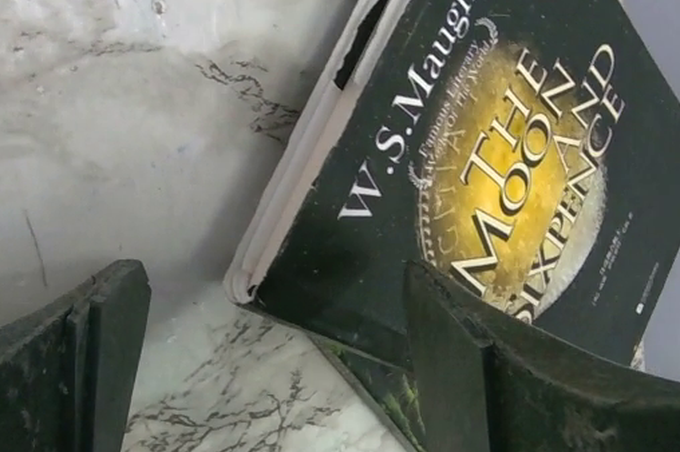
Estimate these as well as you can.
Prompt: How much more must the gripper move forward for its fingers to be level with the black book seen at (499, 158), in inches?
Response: 1.8 in along the approach axis.

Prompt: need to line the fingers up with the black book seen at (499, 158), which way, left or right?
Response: Going by the photo, right.

